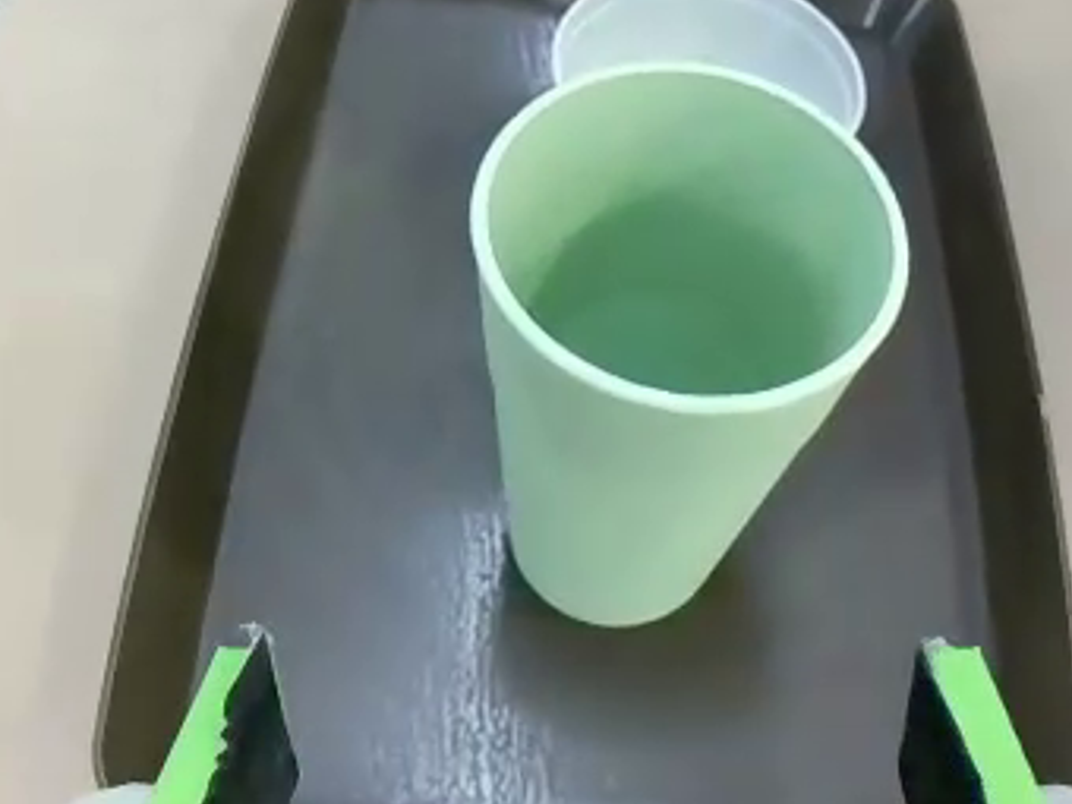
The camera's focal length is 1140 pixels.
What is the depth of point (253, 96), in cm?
45.6
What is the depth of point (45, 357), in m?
0.38
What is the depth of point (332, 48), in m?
0.46
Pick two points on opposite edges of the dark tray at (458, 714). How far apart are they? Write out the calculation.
Real size ~ 28.9 cm
Edges: (197, 324), (1054, 520)
Size in the image = sqrt((1054 - 197)**2 + (520 - 324)**2) = 879 px
